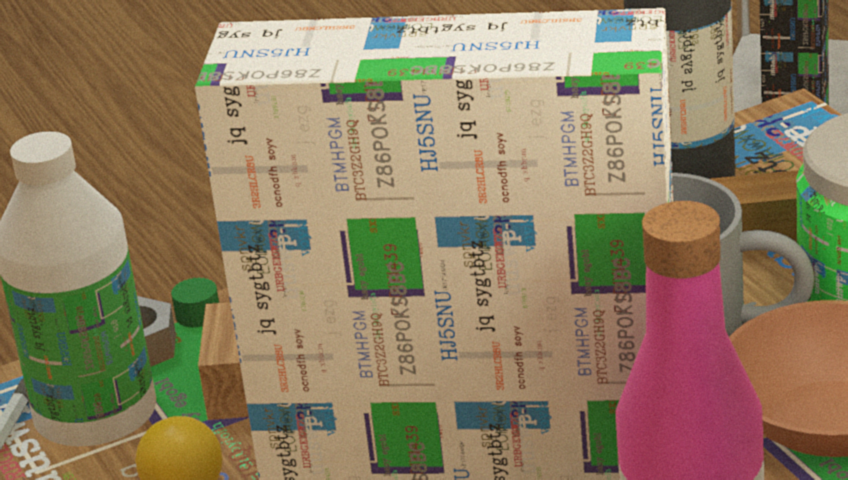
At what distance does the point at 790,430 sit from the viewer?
1134 millimetres

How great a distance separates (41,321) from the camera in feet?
3.920

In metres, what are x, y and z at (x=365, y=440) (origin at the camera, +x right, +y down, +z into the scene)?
(-0.026, 0.088, 1.047)

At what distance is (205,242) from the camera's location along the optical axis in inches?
108.89

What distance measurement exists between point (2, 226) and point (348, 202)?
0.277m

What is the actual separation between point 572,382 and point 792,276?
0.323 m

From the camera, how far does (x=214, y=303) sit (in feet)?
4.325

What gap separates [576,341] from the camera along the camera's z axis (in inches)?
39.61

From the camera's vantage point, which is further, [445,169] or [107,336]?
[107,336]

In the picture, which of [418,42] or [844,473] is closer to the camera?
[418,42]

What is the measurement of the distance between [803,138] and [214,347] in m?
0.404

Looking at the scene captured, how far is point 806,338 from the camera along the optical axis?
4.008ft

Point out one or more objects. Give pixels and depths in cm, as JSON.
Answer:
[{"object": "block", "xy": [221, 365], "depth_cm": 122.5}]

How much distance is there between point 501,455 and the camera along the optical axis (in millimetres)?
1043

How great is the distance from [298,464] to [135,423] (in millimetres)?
205

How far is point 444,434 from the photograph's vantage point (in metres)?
1.040

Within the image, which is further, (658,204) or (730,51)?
(730,51)

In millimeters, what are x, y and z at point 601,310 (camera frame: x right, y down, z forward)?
(74, 29, 996)
